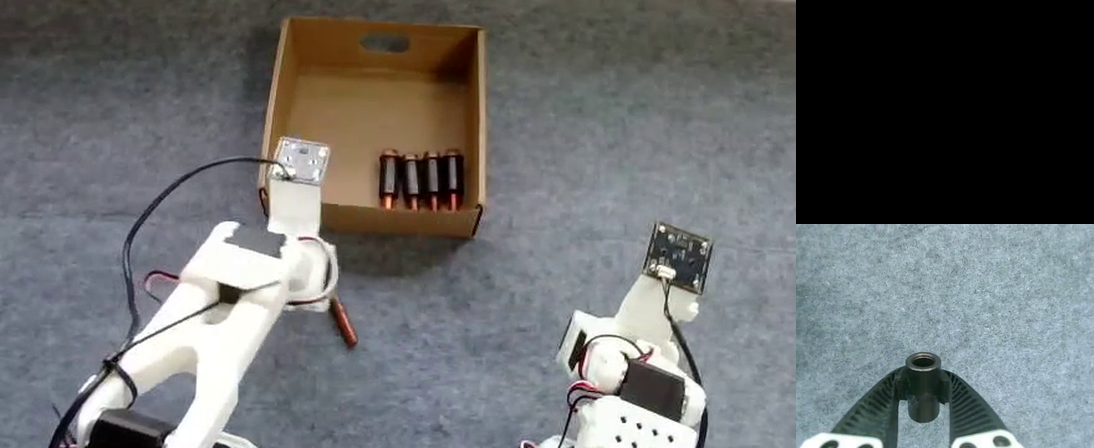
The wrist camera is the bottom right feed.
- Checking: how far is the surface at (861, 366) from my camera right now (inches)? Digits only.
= 6.4
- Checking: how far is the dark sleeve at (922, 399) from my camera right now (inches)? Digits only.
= 4.5
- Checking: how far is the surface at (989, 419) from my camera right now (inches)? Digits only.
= 3.3
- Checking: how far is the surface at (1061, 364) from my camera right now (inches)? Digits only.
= 6.3
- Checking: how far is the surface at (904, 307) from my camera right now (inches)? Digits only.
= 6.4
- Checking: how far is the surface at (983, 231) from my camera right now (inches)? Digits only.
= 6.5
